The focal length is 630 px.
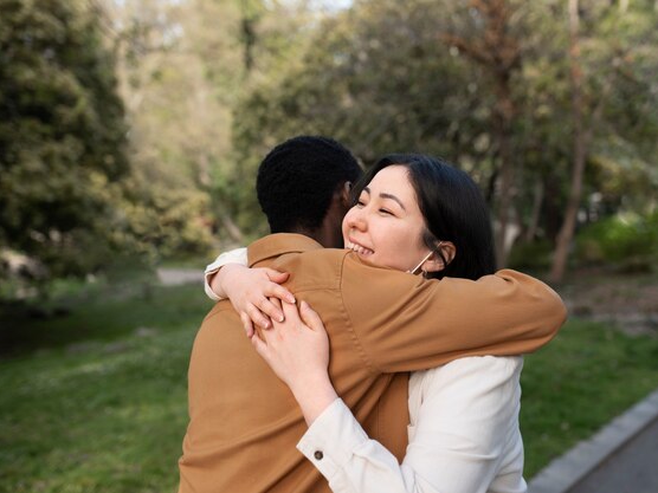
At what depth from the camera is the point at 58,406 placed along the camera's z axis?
25.0 feet

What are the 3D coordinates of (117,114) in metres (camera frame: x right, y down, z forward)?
(-5.04, -3.17, 15.18)

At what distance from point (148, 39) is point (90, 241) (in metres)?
4.90

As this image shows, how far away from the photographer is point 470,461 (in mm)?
1168

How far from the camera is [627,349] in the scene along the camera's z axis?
823 cm

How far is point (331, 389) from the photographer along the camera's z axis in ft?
4.04

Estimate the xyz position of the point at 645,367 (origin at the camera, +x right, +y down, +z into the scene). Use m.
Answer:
(3.73, 1.42, 7.34)

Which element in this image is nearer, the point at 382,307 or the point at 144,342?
the point at 382,307

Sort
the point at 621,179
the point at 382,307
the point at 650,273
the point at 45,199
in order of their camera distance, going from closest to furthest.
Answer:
1. the point at 382,307
2. the point at 45,199
3. the point at 650,273
4. the point at 621,179

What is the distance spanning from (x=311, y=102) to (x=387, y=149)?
2177mm

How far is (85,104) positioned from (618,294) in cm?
1145

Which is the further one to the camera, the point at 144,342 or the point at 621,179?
the point at 621,179

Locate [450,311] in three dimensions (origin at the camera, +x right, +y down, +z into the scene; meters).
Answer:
(0.23, 0.13, 1.21)

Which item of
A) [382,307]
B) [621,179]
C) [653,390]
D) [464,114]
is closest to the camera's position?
[382,307]

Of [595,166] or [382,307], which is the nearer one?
[382,307]

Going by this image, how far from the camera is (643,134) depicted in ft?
49.6

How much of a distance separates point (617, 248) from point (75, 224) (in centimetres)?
1495

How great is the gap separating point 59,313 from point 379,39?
1319cm

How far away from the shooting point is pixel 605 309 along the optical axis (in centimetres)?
1129

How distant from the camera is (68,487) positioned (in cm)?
472

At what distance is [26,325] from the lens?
60.0 feet

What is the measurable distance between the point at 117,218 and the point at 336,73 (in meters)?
5.79

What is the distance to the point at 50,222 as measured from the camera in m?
12.7
